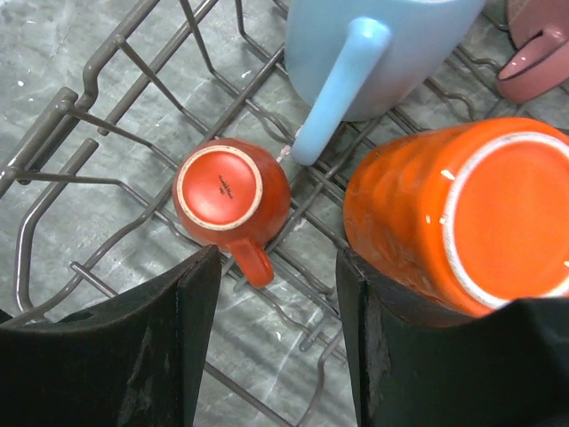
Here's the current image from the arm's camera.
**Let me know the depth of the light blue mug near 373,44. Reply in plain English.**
The light blue mug near 373,44 sits about 4.8in away.

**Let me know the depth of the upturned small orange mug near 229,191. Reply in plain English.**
The upturned small orange mug near 229,191 sits about 6.1in away.

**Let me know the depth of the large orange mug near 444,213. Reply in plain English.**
The large orange mug near 444,213 sits about 4.9in away.

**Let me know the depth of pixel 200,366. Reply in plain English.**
Pixel 200,366 sits about 4.5in away.

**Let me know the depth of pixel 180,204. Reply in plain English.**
Pixel 180,204 sits about 6.1in away.

